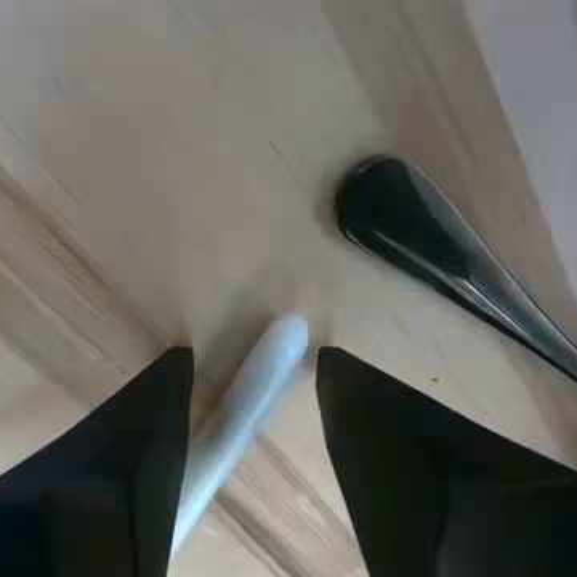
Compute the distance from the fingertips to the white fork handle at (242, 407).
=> 0.9 centimetres
